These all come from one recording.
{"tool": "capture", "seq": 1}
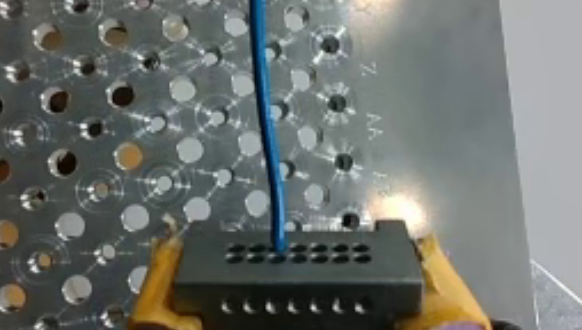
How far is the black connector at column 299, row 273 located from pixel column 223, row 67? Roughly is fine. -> 13 cm
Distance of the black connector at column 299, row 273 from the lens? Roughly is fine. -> 11 cm
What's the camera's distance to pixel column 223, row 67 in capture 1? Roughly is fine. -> 23 cm
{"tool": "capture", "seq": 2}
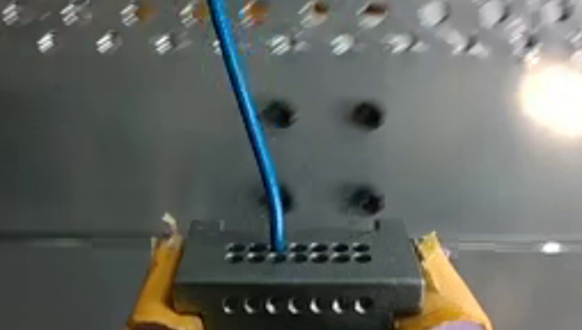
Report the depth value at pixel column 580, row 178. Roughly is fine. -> 24 cm
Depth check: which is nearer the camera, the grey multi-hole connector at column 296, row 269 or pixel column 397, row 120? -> the grey multi-hole connector at column 296, row 269
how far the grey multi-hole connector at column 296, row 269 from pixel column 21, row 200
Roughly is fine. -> 16 cm
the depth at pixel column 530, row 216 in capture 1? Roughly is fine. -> 26 cm
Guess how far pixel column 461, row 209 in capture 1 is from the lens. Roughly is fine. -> 24 cm
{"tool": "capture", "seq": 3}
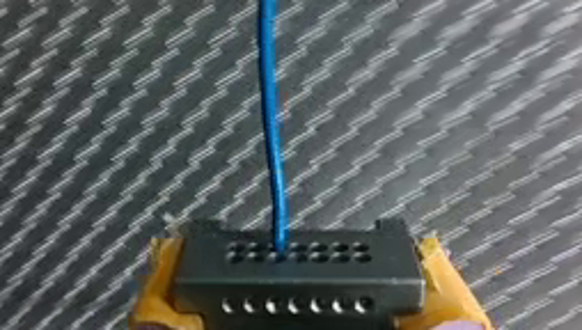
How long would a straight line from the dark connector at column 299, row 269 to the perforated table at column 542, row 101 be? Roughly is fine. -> 21 cm
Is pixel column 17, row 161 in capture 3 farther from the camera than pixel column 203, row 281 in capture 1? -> yes
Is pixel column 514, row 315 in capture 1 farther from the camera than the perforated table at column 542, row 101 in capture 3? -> no
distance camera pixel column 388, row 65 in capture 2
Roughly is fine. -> 23 cm
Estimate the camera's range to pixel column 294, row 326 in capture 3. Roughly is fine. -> 12 cm
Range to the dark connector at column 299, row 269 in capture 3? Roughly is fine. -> 12 cm
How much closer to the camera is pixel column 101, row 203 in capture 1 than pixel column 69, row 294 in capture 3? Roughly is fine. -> 17 cm
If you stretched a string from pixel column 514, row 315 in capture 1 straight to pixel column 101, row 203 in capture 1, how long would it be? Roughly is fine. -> 14 cm
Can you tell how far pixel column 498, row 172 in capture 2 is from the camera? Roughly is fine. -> 24 cm
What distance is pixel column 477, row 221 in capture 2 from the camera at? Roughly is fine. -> 24 cm
